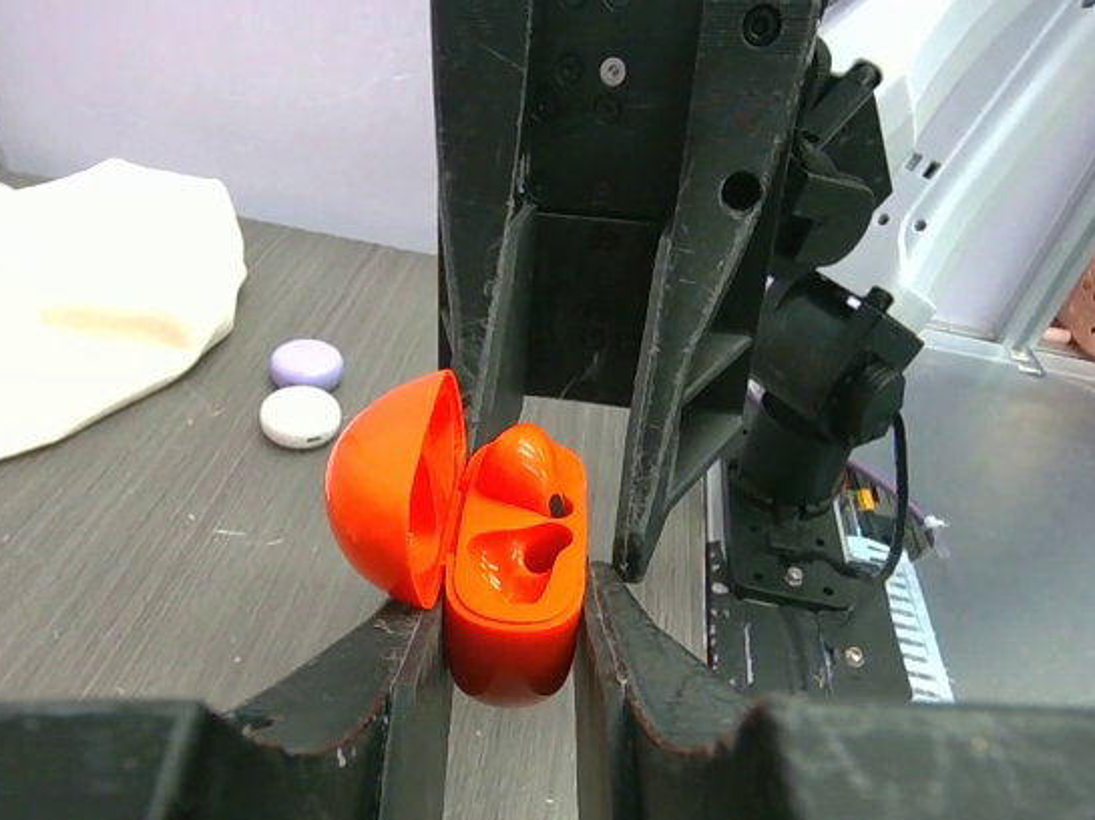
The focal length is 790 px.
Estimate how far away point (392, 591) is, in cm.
11.0
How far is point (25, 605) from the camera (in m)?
0.38
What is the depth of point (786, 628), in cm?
42.9
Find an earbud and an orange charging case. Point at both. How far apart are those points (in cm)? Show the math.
Earbud: at (521, 465), depth: about 12.6 cm
Orange charging case: at (489, 529), depth: about 11.9 cm
Difference across the image: about 1.1 cm
Depth difference = 12.6 - 11.9 = 0.7 cm
Distance = sqrt(difference across the image^2 + depth difference^2) = sqrt(1.1^2 + 0.7^2) = 1.3 cm
